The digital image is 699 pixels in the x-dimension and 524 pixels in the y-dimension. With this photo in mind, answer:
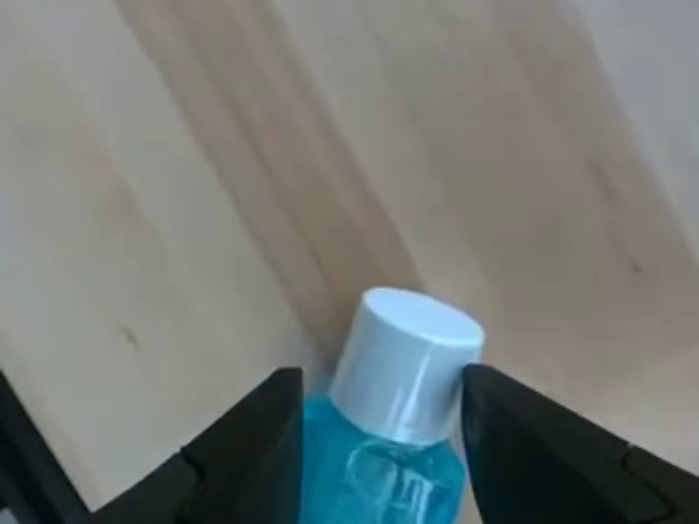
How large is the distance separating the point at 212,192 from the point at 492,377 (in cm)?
6.3

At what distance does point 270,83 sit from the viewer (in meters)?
0.121

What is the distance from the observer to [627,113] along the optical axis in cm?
11.0

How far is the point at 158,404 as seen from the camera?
139 mm

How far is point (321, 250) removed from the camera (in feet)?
0.411

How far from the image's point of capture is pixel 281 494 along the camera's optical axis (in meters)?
0.077

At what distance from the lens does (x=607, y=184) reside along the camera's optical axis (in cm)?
11.3

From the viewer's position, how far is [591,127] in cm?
11.2

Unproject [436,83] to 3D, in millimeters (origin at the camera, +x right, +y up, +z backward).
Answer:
(15, 31, -115)

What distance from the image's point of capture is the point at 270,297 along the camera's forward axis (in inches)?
5.09

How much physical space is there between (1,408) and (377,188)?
10.0 centimetres

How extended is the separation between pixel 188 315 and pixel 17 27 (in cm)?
6.6

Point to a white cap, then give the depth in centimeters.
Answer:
(405, 367), 10.8 centimeters

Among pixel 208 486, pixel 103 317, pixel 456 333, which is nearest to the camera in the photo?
pixel 208 486

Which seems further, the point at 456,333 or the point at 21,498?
the point at 21,498

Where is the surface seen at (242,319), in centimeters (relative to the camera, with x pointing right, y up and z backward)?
(-2.2, -1.2, -13.1)

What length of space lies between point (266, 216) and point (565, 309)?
5.8 centimetres

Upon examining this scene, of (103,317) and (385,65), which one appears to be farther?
(103,317)
